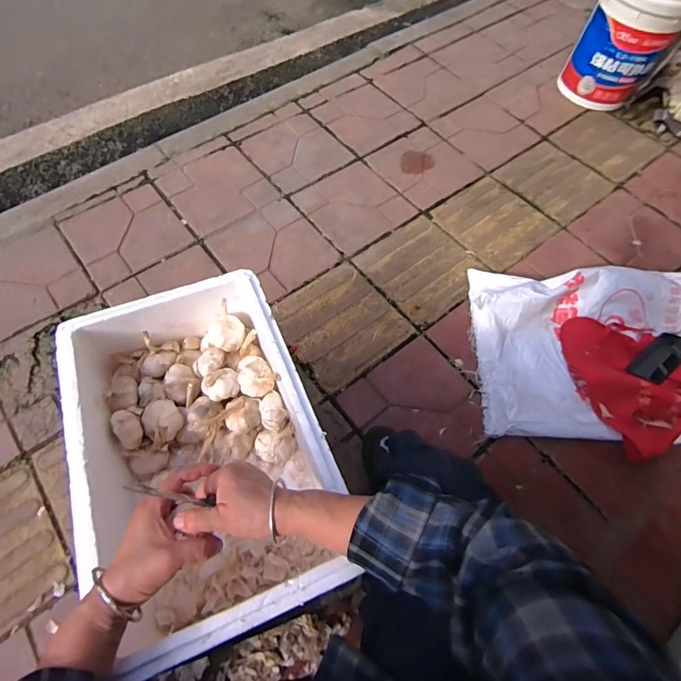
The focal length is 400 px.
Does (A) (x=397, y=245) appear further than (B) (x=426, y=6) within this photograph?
No

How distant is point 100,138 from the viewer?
1.41 metres

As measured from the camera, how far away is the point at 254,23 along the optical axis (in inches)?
69.13

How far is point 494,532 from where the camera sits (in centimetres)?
33.4

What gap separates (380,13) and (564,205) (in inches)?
53.88

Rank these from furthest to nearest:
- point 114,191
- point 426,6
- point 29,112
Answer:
point 426,6 → point 29,112 → point 114,191

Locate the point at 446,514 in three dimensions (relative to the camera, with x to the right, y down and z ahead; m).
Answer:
(0.091, 0.152, 0.354)

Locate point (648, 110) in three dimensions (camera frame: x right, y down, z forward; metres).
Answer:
(1.158, -0.868, 1.563)

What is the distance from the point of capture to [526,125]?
4.822 feet

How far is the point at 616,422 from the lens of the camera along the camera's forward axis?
0.98m

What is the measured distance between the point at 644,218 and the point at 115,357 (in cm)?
154.4

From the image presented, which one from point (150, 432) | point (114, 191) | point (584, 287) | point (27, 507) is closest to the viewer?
point (150, 432)

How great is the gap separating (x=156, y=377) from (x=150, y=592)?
0.34m

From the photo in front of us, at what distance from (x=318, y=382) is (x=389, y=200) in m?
0.66

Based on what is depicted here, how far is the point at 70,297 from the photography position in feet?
3.48

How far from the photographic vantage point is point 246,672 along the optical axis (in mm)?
718

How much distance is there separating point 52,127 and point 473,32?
5.688 feet

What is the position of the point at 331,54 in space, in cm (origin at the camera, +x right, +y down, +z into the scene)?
(-4.1, -122.8, 170.5)

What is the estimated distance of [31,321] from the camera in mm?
1013

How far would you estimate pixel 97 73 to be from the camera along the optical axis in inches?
61.31

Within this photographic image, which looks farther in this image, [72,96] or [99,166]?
[72,96]

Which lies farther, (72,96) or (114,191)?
(72,96)

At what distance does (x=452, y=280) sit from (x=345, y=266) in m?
0.30
